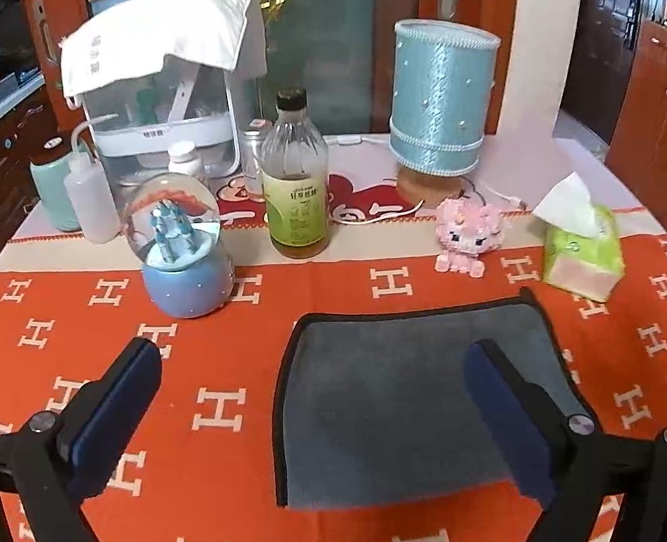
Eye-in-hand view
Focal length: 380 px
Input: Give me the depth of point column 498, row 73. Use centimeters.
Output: 62.5
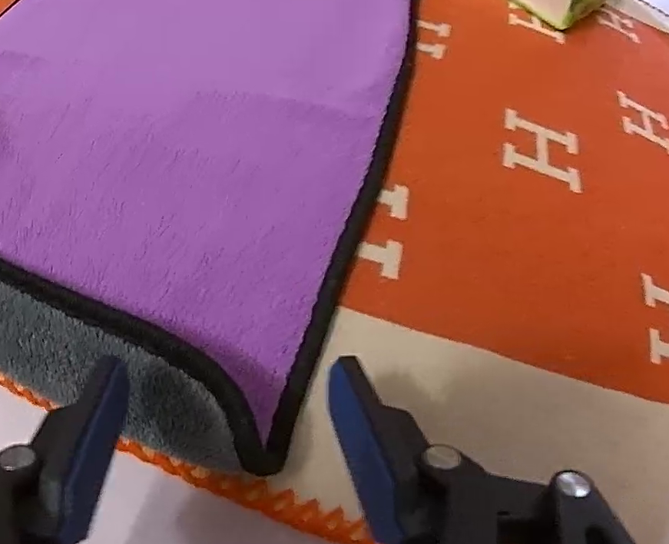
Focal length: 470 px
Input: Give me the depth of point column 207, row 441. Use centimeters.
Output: 12.6
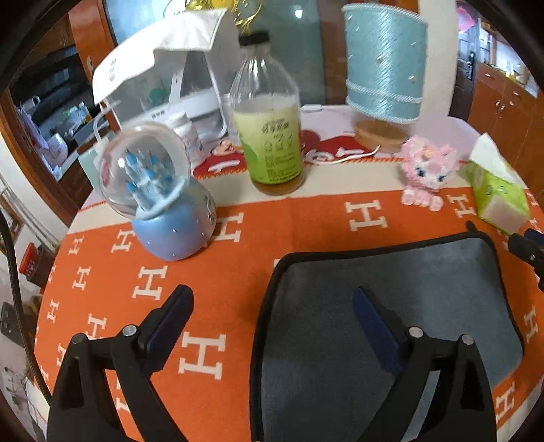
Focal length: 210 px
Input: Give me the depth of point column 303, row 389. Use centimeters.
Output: 12.2
